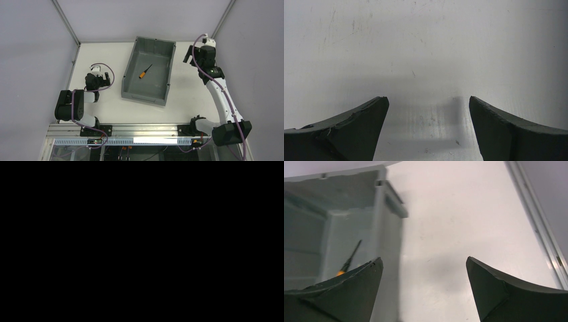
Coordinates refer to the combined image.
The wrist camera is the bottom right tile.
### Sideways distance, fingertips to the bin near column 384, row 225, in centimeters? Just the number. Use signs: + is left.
8

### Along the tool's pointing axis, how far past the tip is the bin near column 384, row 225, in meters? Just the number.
0.14

